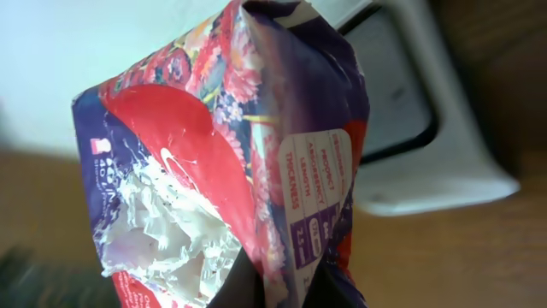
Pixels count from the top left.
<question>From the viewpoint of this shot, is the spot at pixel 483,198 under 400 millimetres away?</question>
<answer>yes</answer>
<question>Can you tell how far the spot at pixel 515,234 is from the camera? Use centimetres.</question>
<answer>15.0 centimetres</answer>
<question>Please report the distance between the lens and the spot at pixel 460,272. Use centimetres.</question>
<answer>16.8 centimetres</answer>
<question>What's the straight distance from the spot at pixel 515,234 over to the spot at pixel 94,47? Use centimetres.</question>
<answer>37.7 centimetres</answer>
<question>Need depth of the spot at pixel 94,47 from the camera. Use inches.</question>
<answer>11.2 inches</answer>
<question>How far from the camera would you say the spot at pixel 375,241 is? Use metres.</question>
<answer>0.219 metres</answer>
